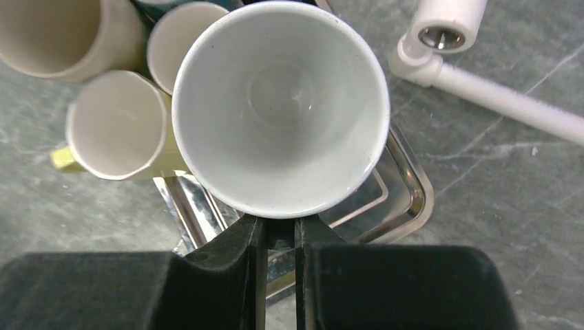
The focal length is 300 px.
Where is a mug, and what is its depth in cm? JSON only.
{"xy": [280, 99], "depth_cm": 15.1}
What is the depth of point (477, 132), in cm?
32.0
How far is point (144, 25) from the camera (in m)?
0.249
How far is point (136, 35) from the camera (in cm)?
23.7
